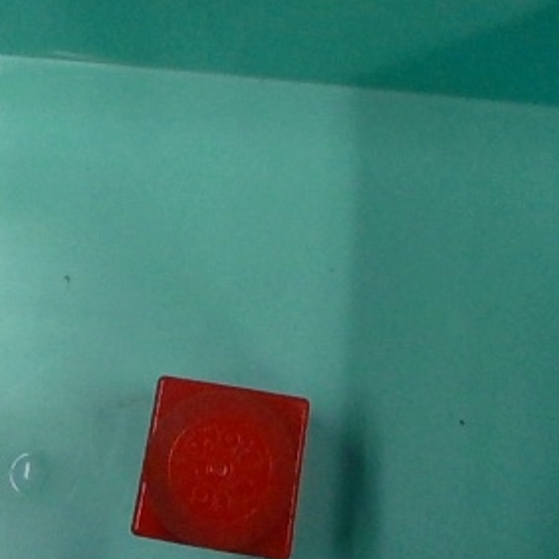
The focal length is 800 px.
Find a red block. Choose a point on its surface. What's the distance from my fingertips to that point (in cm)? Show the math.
Where the fingertips would meet: at (284, 411), depth ≈ 10.1 cm
Red block: at (221, 466), depth ≈ 13.8 cm
Forward = object depth - fingertip depth = 13.8 - 10.1 = 3.7 cm
Right of the fingertips ≈ -0.8 cm
Down from the fingertips ≈ 1.8 cm
Distance = √(forward² + right² + down²) = √(3.7² + (-0.8)² + 1.8²) = 4.2 cm
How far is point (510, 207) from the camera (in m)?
0.20
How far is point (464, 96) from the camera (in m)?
0.21
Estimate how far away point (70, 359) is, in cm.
19.6
